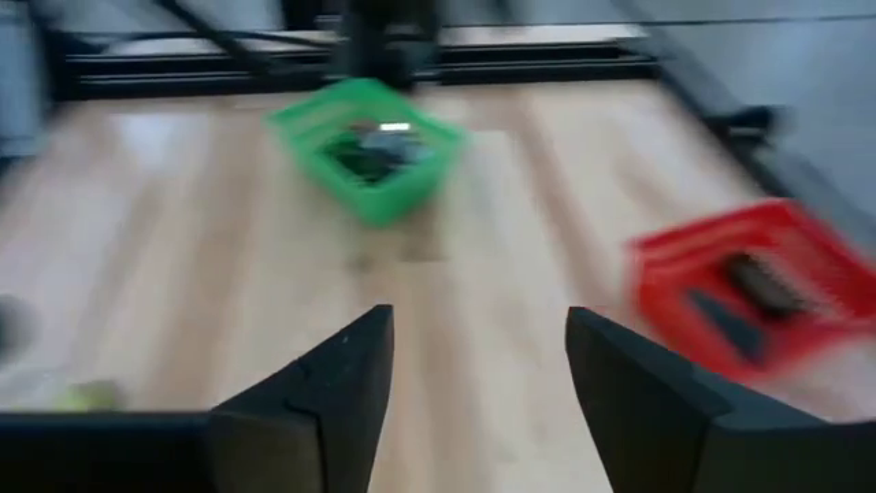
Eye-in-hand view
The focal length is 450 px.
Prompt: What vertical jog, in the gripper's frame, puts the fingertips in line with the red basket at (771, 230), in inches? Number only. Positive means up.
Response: -2.2

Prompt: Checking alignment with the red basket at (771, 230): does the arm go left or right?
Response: right

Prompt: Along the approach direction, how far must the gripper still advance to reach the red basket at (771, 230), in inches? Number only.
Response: 9.4

